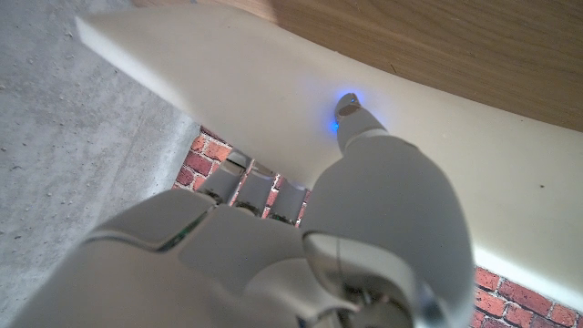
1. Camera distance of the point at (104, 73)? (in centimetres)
48.7 centimetres
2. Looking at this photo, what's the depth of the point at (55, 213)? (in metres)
0.499 metres
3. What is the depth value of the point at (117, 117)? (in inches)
22.1 inches
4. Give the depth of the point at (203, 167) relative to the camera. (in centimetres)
78.0 centimetres
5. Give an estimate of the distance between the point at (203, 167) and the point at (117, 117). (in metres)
0.286 metres
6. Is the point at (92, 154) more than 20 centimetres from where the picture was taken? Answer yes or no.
yes
